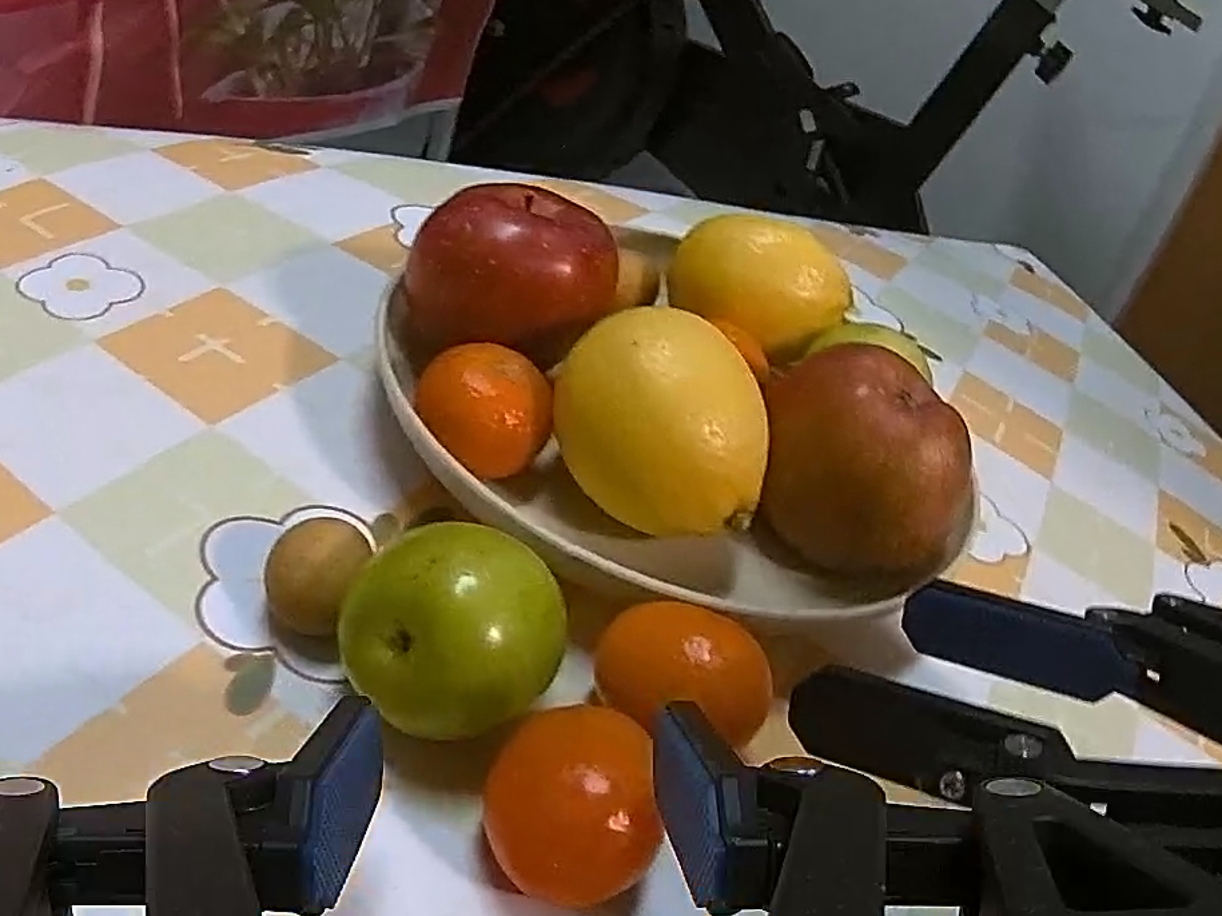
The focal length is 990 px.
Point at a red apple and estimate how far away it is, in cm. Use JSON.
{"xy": [513, 265], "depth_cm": 26.9}
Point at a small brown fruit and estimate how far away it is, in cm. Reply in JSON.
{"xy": [318, 578], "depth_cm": 21.1}
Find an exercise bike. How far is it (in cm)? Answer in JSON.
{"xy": [736, 7], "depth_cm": 114.5}
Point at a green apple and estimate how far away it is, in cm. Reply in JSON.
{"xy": [453, 645], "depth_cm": 18.6}
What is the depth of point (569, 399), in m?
0.251
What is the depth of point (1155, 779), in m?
0.132
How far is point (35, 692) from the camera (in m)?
0.191
